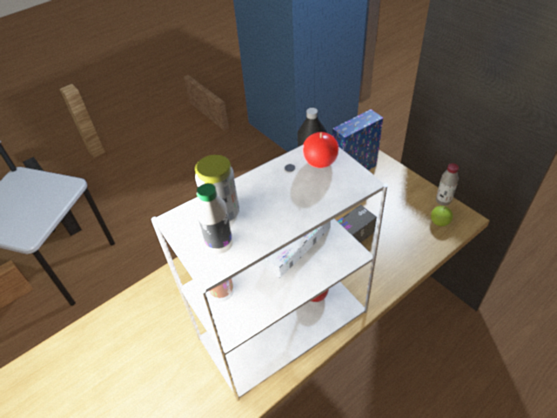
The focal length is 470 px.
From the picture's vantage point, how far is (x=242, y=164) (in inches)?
114.57

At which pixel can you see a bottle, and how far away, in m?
(447, 185), 1.416 m

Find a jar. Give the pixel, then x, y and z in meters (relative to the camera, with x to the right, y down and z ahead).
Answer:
[221, 178], at (-0.094, -0.049, 0.774)

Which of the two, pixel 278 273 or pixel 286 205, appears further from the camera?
pixel 278 273

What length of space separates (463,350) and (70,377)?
1578mm

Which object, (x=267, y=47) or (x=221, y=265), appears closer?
(x=221, y=265)

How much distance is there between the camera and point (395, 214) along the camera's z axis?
146.4 centimetres

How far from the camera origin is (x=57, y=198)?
7.009 feet

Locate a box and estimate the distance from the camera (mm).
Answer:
(360, 138), 1460 mm

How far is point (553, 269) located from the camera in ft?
7.47

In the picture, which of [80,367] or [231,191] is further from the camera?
[80,367]

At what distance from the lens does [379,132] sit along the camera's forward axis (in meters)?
1.50

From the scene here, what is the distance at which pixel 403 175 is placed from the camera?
157.7 cm

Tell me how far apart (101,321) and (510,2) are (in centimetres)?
143.0

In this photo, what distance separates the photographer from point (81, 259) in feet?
8.13

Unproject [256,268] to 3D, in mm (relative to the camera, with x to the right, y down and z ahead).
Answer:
(-50, 134, 1062)

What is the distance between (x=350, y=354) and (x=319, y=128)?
1.12 meters

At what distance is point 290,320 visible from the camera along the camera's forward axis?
4.019 ft

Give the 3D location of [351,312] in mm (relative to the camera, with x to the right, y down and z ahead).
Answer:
(190, 269, 1232)

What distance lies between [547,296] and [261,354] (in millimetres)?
1638
